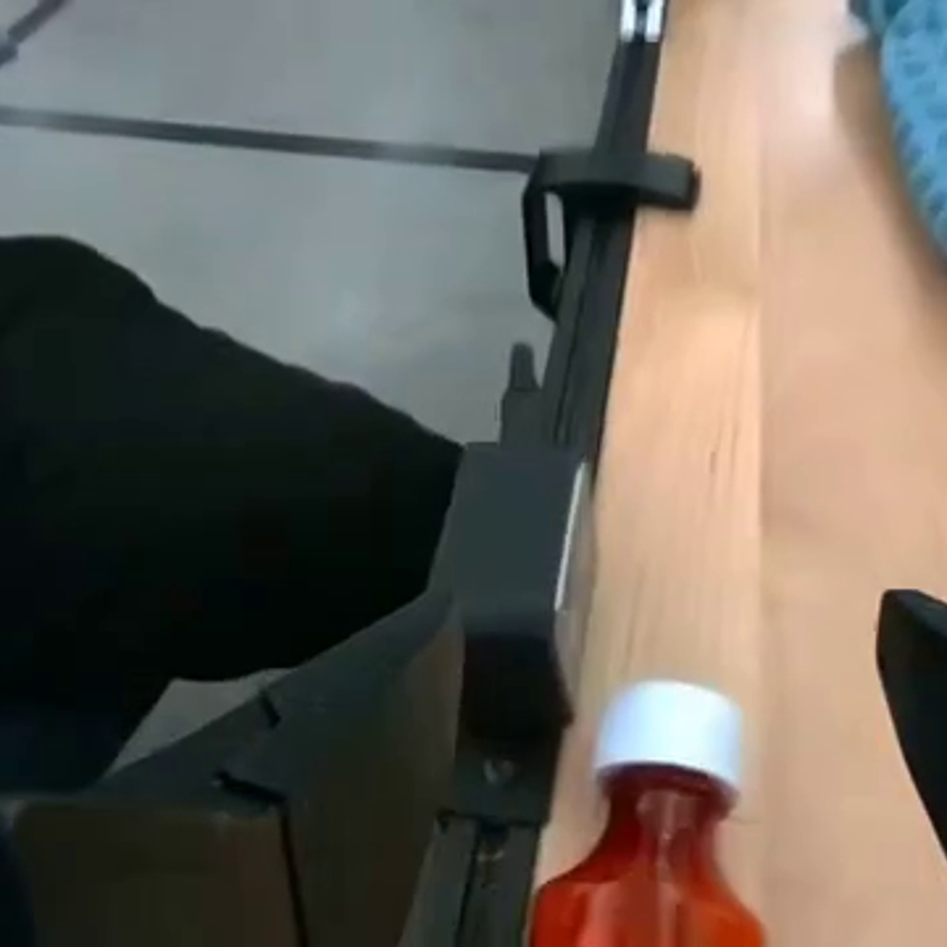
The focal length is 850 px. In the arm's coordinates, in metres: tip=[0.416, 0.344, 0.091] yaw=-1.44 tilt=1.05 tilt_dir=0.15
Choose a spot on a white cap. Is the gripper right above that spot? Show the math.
White cap: pixel (669, 732)
Going straight down, the gripper lands at: (654, 800)
Offset right in the picture ≈ 0.003 m
Offset up in the picture ≈ 0.011 m
Picture right, in the arm's axes = (cos(yaw), sin(yaw)) = (cos(-1.44), sin(-1.44)) = (0.130, -0.991)
Picture up, in the arm's axes = (-sin(yaw), cos(yaw)) = (0.991, 0.130)
Move = offset right × picture right + offset up × picture up = 0.003 × (0.130, -0.991) + 0.011 × (0.991, 0.130) = (0.011, -0.002) m
Goal = tip + move = (0.416, 0.344) + (0.011, -0.002) = (0.427, 0.342) m
Length of the move = √(0.011² + (-0.002)²) = 0.011 m
Lined up (within 0.02 m)? 0.011 < 0.02, so yes
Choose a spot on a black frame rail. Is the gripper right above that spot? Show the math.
Black frame rail: pixel (582, 214)
Going straight down, the gripper lands at: (654, 800)
Offset right in the picture ≈ -0.014 m
Offset up in the picture ≈ 0.209 m
Picture right, in the arm's axes = (cos(yaw), sin(yaw)) = (cos(-1.44), sin(-1.44)) = (0.130, -0.991)
Picture up, in the arm's axes = (-sin(yaw), cos(yaw)) = (0.991, 0.130)
Move = offset right × picture right + offset up × picture up = -0.014 × (0.130, -0.991) + 0.209 × (0.991, 0.130) = (0.205, 0.041) m
Goal = tip + move = (0.416, 0.344) + (0.205, 0.041) = (0.621, 0.385) m
Length of the move = √(0.205² + 0.041²) = 0.209 m
Lined up (within 0.02 m)? 0.209 ≥ 0.02, so no
